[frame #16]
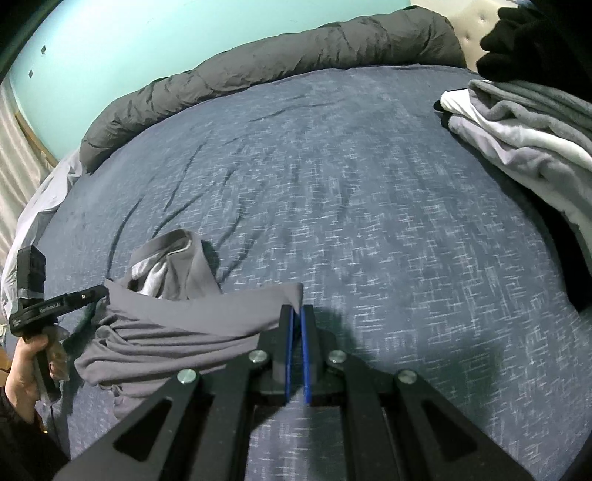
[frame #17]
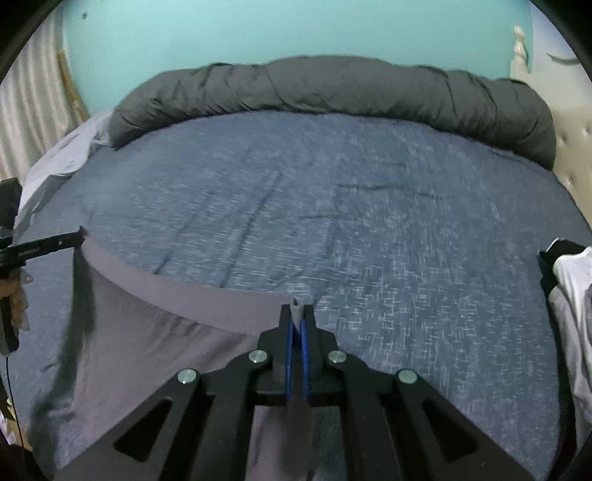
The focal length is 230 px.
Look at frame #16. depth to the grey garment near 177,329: 0.18 metres
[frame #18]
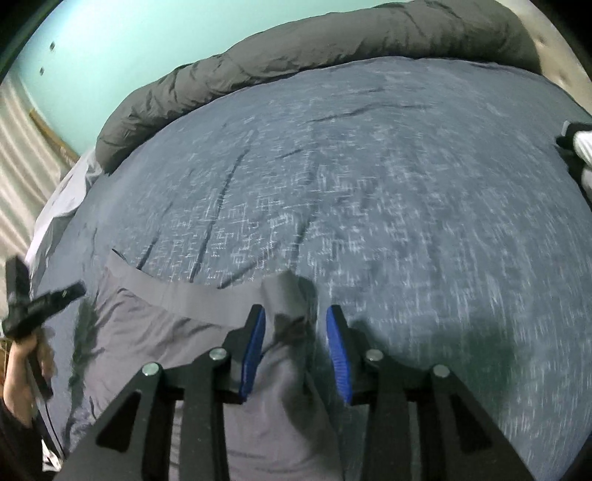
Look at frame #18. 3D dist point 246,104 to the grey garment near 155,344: 0.54 metres
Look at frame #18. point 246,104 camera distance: 0.46 metres
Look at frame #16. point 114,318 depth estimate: 0.21 metres
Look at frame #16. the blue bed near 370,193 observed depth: 0.23 metres
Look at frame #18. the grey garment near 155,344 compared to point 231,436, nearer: point 231,436
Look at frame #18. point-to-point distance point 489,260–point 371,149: 0.17 metres
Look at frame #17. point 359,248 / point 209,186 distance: 0.29 metres
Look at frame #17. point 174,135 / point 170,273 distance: 0.57 metres
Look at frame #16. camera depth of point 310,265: 0.20 metres
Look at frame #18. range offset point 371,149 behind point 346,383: 0.15 metres
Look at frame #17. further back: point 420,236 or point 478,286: point 420,236
